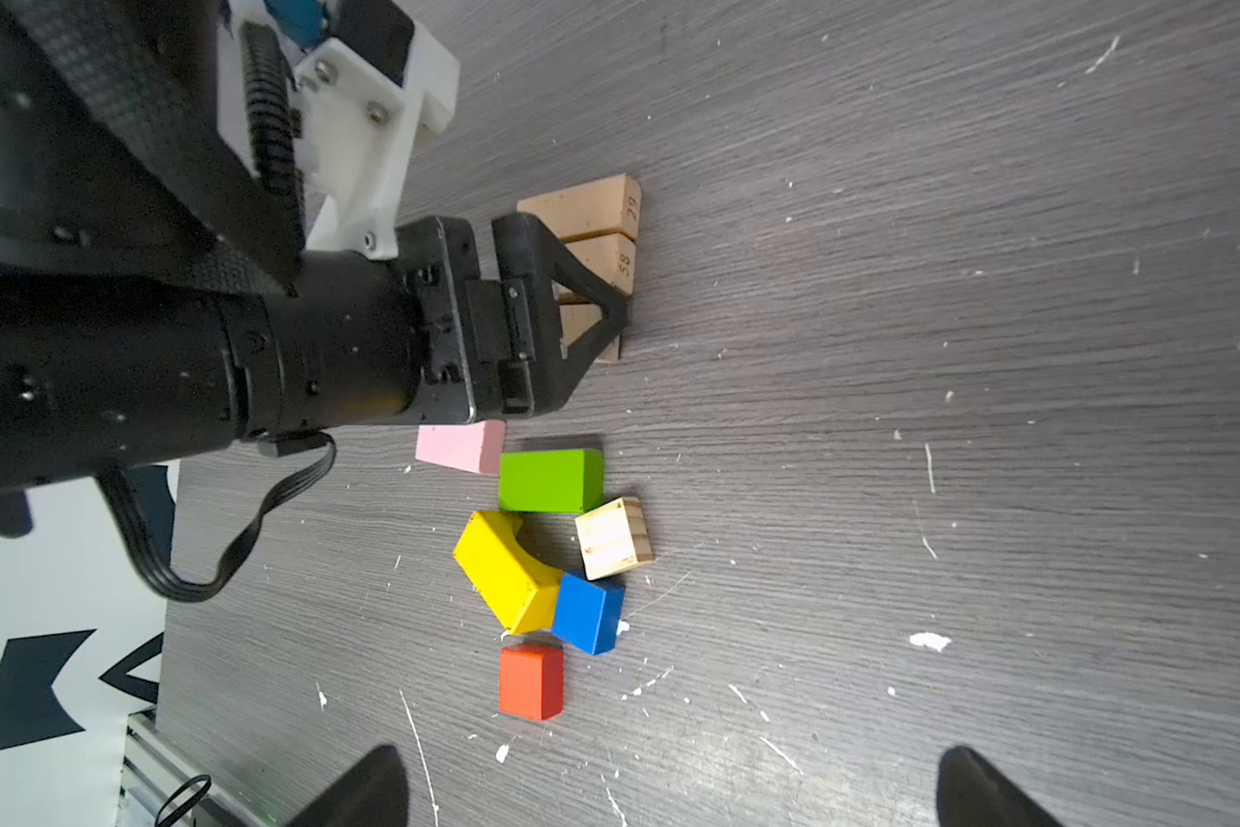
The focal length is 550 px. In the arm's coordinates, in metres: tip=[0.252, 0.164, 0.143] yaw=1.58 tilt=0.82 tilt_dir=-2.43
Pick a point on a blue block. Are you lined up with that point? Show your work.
Blue block: at (587, 616)
Going straight down, the gripper lands at: (871, 644)
Error right in the image ~ -0.123 m
Error up in the image ~ 0.003 m
Image right, in the arm's axes = (cos(yaw), sin(yaw)) = (cos(1.58), sin(1.58)) = (-0.009, 1.000)
Image up, in the arm's axes = (-sin(yaw), cos(yaw)) = (-1.000, -0.009)
Move = error right * image right + error up * image up = -0.123 * (-0.009, 1.000) + 0.003 * (-1.000, -0.009) = (-0.002, -0.123) m
New position = tip + move = (0.252, 0.164) + (-0.002, -0.123) = (0.250, 0.041) m
Distance to move = sqrt((-0.002)**2 + (-0.123)**2) = 0.123 m
Lined up (within 0.02 m)? 0.123 >= 0.02, so no
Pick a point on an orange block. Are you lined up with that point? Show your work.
Orange block: at (527, 664)
Going straight down, the gripper lands at: (871, 644)
Error right in the image ~ -0.160 m
Error up in the image ~ -0.022 m
Image right, in the arm's axes = (cos(yaw), sin(yaw)) = (cos(1.58), sin(1.58)) = (-0.009, 1.000)
Image up, in the arm's axes = (-sin(yaw), cos(yaw)) = (-1.000, -0.009)
Move = error right * image right + error up * image up = -0.160 * (-0.009, 1.000) + (-0.022) * (-1.000, -0.009) = (0.023, -0.160) m
New position = tip + move = (0.252, 0.164) + (0.023, -0.160) = (0.275, 0.004) m
Distance to move = sqrt(0.023**2 + (-0.160)**2) = 0.162 m
Lined up (within 0.02 m)? 0.162 >= 0.02, so no
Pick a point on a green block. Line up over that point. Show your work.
Green block: at (549, 481)
Going straight down, the gripper lands at: (871, 644)
Error right in the image ~ -0.148 m
Error up in the image ~ 0.062 m
Image right, in the arm's axes = (cos(yaw), sin(yaw)) = (cos(1.58), sin(1.58)) = (-0.009, 1.000)
Image up, in the arm's axes = (-sin(yaw), cos(yaw)) = (-1.000, -0.009)
Move = error right * image right + error up * image up = -0.148 * (-0.009, 1.000) + 0.062 * (-1.000, -0.009) = (-0.061, -0.149) m
New position = tip + move = (0.252, 0.164) + (-0.061, -0.149) = (0.191, 0.015) m
Distance to move = sqrt((-0.061)**2 + (-0.149)**2) = 0.161 m
Lined up before the move (within 0.02 m)? 0.161 >= 0.02, so no
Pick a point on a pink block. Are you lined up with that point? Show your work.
Pink block: at (462, 447)
Going straight down, the gripper lands at: (871, 644)
Error right in the image ~ -0.217 m
Error up in the image ~ 0.084 m
Image right, in the arm's axes = (cos(yaw), sin(yaw)) = (cos(1.58), sin(1.58)) = (-0.009, 1.000)
Image up, in the arm's axes = (-sin(yaw), cos(yaw)) = (-1.000, -0.009)
Move = error right * image right + error up * image up = -0.217 * (-0.009, 1.000) + 0.084 * (-1.000, -0.009) = (-0.082, -0.218) m
New position = tip + move = (0.252, 0.164) + (-0.082, -0.218) = (0.170, -0.054) m
Distance to move = sqrt((-0.082)**2 + (-0.218)**2) = 0.233 m
Lined up (within 0.02 m)? 0.233 >= 0.02, so no
